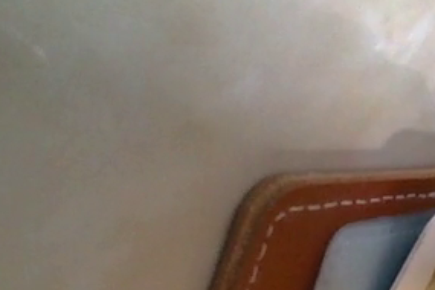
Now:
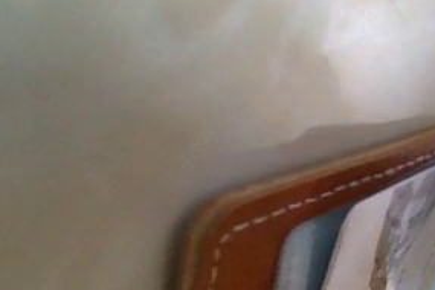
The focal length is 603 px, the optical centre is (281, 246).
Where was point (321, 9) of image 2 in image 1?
out of view
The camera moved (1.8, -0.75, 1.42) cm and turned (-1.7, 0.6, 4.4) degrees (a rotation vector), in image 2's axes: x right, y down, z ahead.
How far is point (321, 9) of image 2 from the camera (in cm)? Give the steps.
Match in image 1: out of view, so can't triangulate
Depth ≈ 6.3 cm
